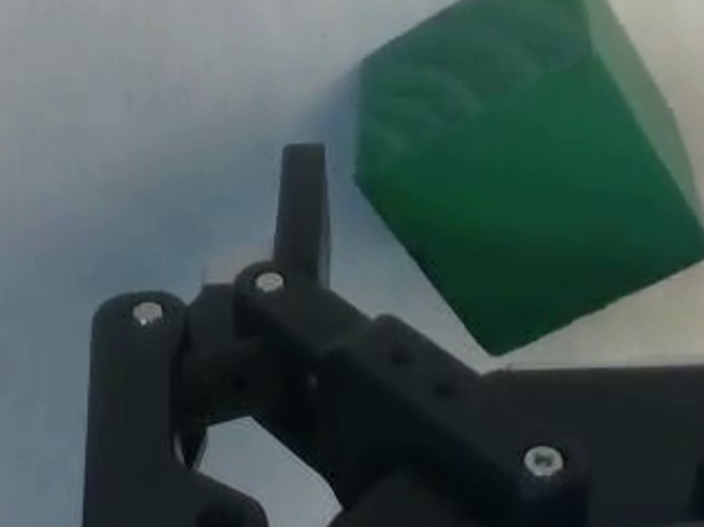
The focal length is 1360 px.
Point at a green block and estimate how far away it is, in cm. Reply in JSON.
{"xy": [525, 167], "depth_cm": 24.3}
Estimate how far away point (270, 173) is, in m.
0.302
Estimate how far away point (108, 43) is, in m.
0.284
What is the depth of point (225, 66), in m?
0.287
